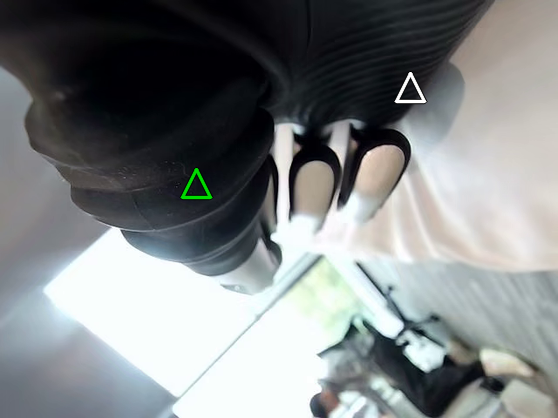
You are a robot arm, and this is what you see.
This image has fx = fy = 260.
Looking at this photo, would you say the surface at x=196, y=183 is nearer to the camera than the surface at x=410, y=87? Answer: Yep
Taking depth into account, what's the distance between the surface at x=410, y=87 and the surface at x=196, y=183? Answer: I get 7.6 centimeters.
